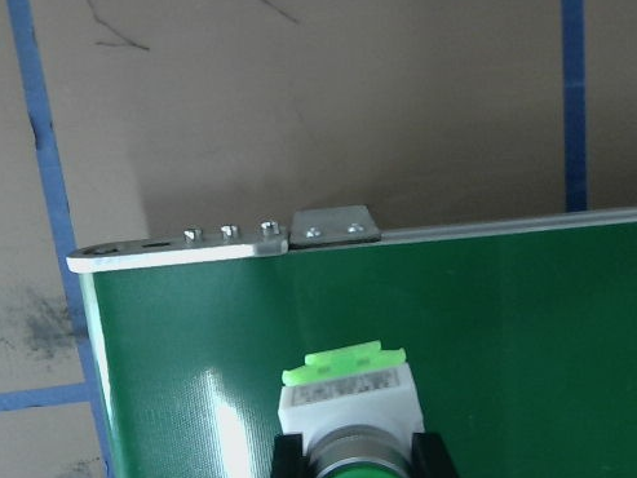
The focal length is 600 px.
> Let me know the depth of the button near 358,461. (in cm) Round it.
Looks like 13 cm.
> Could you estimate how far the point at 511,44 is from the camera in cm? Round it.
27 cm from the camera.
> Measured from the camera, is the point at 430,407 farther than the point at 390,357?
yep
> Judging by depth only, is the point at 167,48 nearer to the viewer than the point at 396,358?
nope
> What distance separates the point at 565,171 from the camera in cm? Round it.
Around 28 cm.
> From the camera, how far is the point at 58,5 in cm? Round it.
About 26 cm from the camera.
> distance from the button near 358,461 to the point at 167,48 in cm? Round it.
20 cm or so.
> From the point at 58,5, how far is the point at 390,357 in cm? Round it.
Close to 21 cm.
